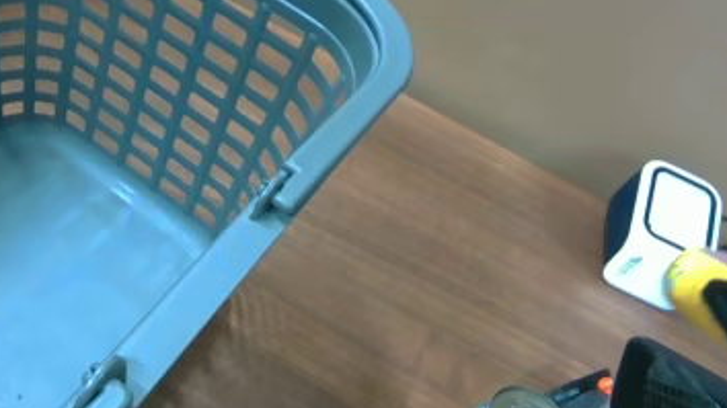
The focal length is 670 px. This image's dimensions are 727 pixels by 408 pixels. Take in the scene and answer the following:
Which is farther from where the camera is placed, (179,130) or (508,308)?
(508,308)

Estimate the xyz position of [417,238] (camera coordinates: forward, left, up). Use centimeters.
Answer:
(65.7, -5.0, -3.2)

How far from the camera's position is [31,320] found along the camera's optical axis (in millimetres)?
437

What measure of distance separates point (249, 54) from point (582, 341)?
16.92 inches

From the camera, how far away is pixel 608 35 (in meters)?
0.686

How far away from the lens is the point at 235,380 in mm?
503

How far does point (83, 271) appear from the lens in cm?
47.2

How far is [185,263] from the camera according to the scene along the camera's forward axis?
510 mm

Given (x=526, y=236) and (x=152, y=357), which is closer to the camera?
(x=152, y=357)

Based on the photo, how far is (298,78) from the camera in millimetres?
399

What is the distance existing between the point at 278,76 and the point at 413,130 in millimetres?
362

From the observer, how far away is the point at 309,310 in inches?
22.15

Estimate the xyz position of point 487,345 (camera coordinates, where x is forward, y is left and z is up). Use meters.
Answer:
(0.613, -0.106, -0.122)

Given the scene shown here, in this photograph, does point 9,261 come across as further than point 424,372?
No

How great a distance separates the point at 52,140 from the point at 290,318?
24.4cm

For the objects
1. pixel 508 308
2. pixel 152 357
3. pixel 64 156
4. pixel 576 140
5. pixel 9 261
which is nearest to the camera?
pixel 152 357

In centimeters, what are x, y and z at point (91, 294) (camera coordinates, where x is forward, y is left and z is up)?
(46.6, 19.5, -6.5)

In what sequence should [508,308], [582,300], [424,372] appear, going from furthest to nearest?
[582,300] → [508,308] → [424,372]

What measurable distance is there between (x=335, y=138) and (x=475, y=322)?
381mm

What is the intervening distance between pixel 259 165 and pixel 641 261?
16.66 inches

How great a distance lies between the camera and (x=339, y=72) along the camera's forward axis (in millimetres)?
378

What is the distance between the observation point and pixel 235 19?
397mm

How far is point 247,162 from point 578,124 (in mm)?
441
